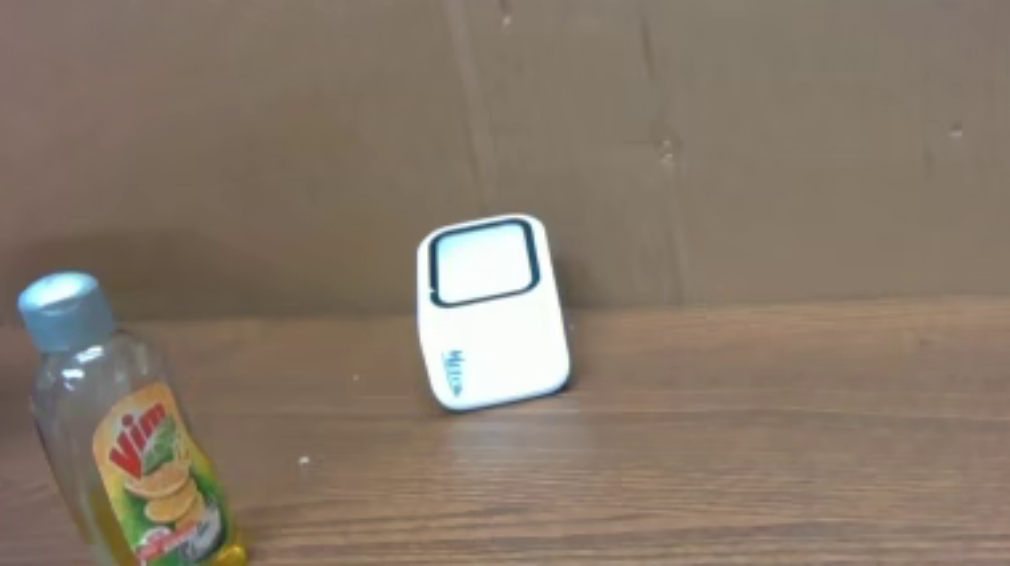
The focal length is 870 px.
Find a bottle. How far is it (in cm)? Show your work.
Location: (134, 471)
Opposite edges: (55, 474), (183, 415)
Size in pixels = sqrt((183 - 55)^2 + (474 - 415)^2) = 141 px
True size: about 6.4 cm
Distance from the camera = focal length * true size / size in pixels = 870 * 6.4 / 141 = 39.5 cm
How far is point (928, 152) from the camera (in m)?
0.556
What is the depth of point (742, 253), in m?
0.626
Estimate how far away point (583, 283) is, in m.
0.678
